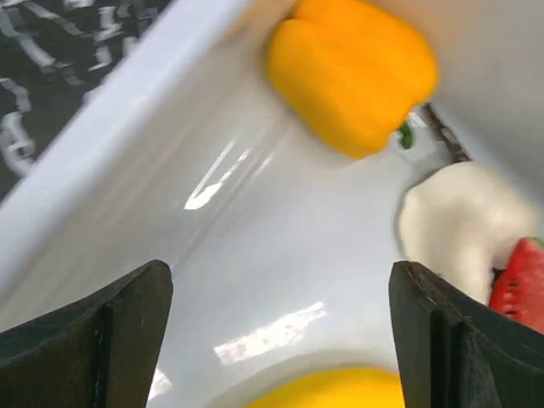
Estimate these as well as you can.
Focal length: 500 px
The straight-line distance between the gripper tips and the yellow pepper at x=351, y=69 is 13.1 cm.
